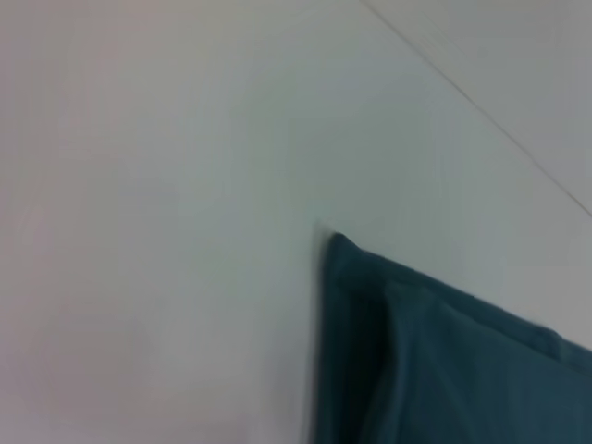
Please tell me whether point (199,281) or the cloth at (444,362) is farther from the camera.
cloth at (444,362)
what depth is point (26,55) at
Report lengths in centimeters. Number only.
19
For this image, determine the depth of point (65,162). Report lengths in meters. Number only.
0.18
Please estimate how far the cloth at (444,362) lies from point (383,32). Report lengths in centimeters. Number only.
18
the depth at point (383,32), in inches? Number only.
13
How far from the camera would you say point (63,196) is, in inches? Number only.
7
